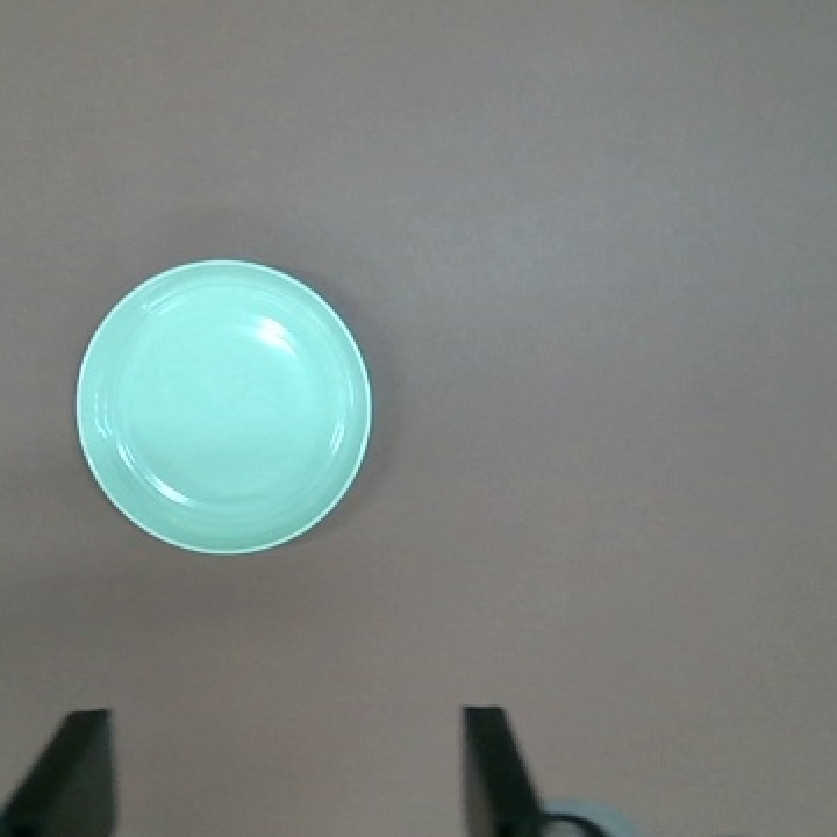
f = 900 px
Is the green plate at pixel (224, 389)'s width bigger than 6 inches?
yes
Camera-to-green plate at pixel (224, 389) range?
24.5 inches
